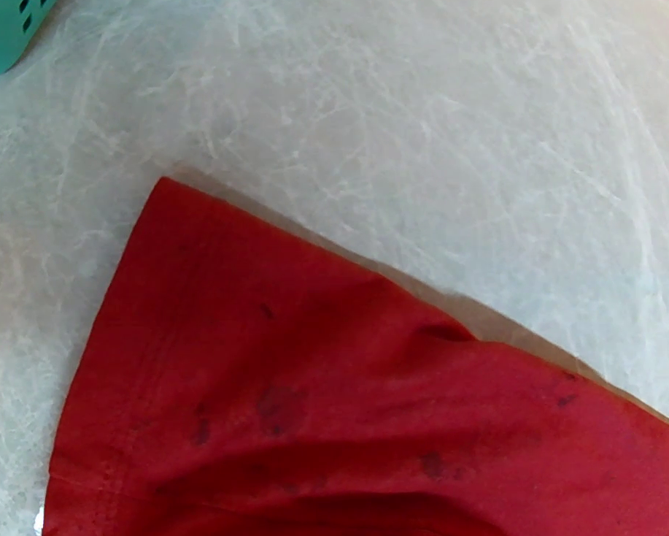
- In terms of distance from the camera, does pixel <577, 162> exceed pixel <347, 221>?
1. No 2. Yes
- 2
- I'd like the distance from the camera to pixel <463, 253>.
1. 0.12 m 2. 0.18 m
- 2
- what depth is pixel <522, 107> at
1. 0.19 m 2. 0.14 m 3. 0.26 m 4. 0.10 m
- 1
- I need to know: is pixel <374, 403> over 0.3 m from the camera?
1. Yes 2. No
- 2
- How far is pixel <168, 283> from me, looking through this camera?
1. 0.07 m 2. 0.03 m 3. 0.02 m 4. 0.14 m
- 4
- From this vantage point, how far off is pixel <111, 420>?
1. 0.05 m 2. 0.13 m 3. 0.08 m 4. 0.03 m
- 2
